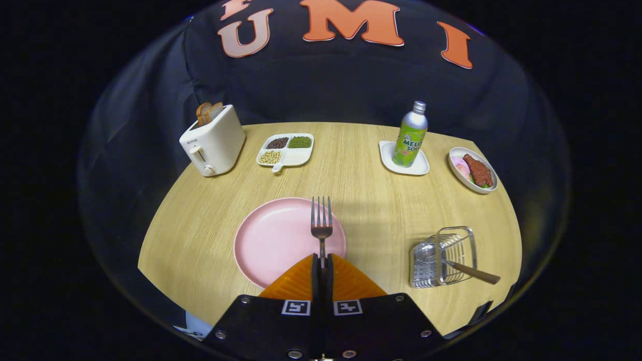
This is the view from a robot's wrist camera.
The z-distance from the camera to the green-labelled silver bottle at (410, 134) is 0.320m.
From the small white square tray at (411, 168) to the cream toaster at (212, 140) it is 0.504m.
Measured from the camera, the light wooden counter at (370, 200) is 0.340m away.
